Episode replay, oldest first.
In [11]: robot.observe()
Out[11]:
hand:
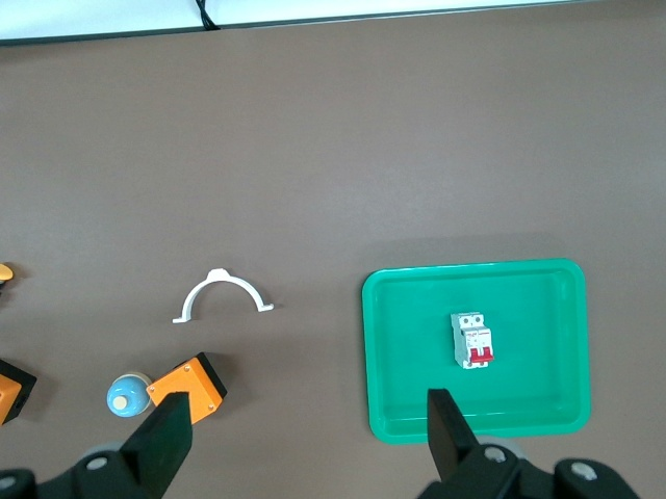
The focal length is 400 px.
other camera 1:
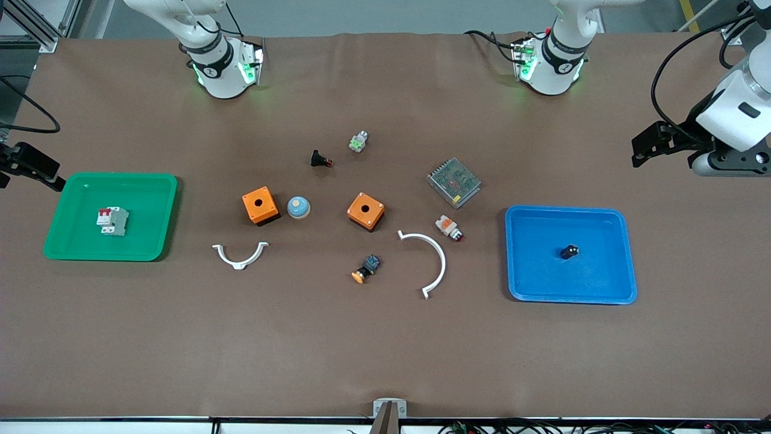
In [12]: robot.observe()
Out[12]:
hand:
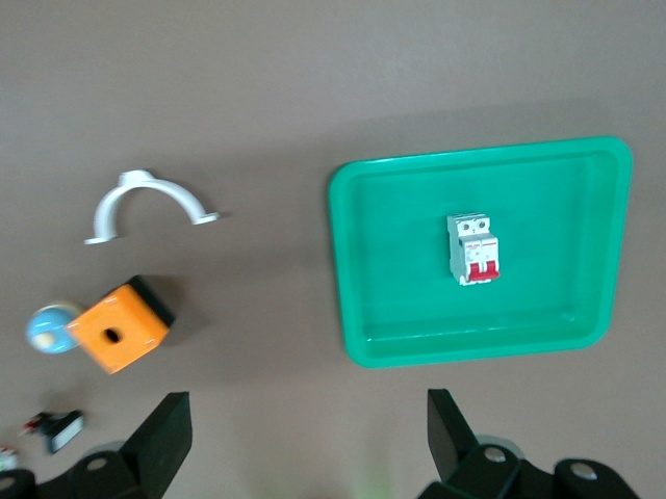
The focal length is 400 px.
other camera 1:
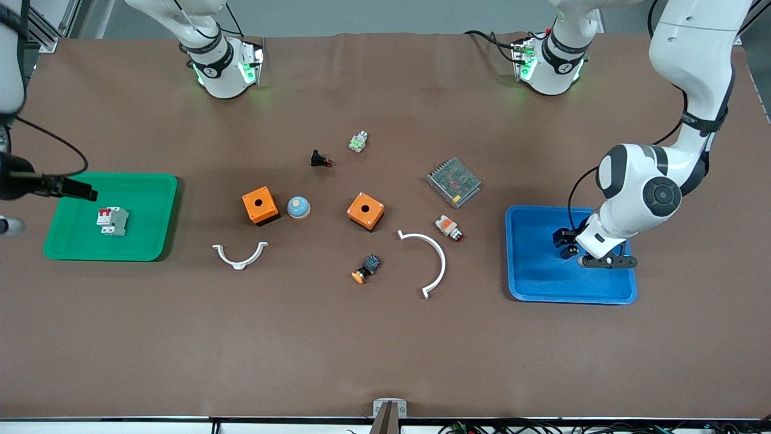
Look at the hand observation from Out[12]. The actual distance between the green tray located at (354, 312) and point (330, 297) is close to 38 mm.
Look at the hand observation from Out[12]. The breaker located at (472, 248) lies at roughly 427 mm from the camera.
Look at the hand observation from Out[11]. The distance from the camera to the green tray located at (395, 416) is 623 mm.
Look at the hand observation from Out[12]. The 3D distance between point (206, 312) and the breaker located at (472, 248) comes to 336 mm.
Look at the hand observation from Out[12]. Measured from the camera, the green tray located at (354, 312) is 496 mm away.
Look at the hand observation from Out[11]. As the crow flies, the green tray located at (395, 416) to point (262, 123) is 497 mm.
